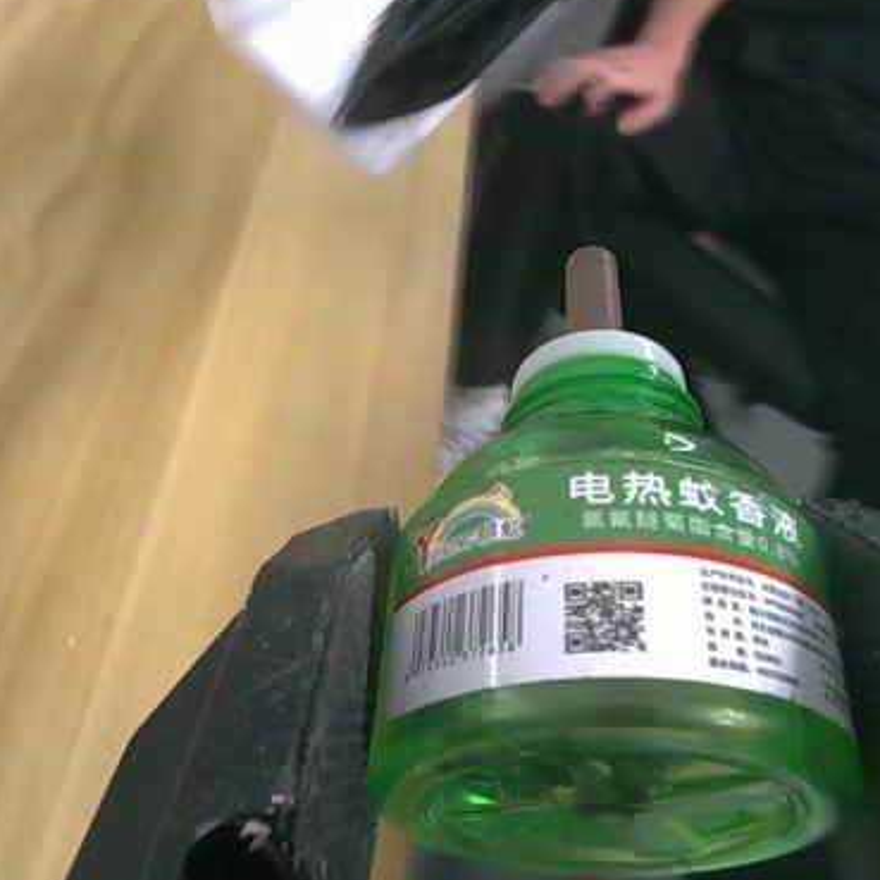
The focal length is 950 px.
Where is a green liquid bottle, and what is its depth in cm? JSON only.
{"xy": [611, 697], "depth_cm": 6.7}
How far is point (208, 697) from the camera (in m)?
0.07
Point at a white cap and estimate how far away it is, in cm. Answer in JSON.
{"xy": [602, 342], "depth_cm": 10.6}
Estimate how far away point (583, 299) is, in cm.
12.0
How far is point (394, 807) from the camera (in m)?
0.08
